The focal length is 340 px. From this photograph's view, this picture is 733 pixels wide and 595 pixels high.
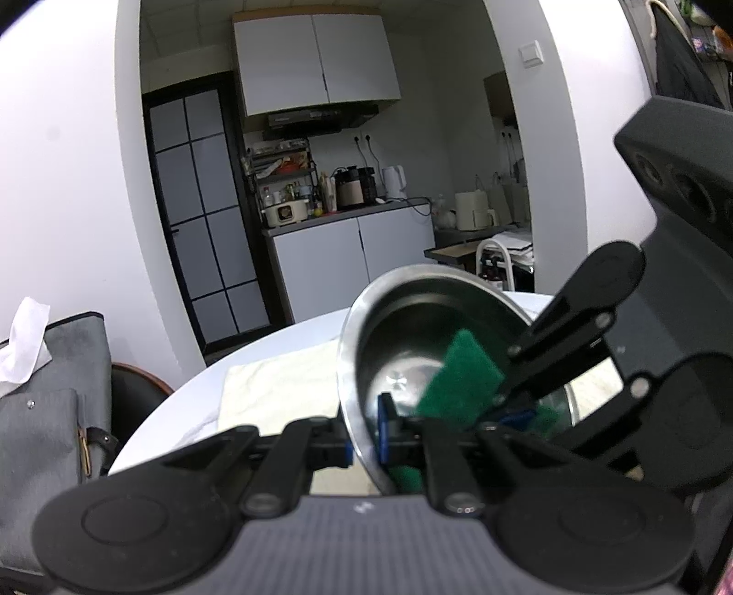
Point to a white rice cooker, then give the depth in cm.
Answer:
(285, 213), 170.9 cm

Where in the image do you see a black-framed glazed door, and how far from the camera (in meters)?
(202, 215), 1.950 meters

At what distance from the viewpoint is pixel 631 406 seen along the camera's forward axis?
0.265 ft

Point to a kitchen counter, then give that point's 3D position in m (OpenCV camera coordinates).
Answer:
(348, 215), at (-0.077, -0.587, 1.774)

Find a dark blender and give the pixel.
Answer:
[351, 188]

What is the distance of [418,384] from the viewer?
0.176 meters

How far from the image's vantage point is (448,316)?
0.182 m

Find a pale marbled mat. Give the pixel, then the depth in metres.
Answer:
(280, 389), 0.311 metres

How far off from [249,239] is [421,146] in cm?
142.4

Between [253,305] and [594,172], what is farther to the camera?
[253,305]

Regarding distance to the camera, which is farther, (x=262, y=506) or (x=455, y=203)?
(x=455, y=203)

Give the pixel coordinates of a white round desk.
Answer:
(193, 403)

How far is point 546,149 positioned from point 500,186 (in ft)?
3.803

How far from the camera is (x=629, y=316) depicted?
10.1 centimetres

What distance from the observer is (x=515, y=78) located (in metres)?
0.832

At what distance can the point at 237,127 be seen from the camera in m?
1.838

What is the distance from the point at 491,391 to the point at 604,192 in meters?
1.086

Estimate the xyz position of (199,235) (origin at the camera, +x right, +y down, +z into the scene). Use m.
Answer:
(-1.073, -0.575, 1.979)

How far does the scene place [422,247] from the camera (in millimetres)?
1982

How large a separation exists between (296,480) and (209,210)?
2267 mm

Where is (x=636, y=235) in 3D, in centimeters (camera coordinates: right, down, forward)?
(103.9, -33.4, 93.9)

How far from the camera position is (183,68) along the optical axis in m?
1.510

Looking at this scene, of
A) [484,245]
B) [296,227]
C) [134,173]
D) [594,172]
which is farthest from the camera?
[296,227]
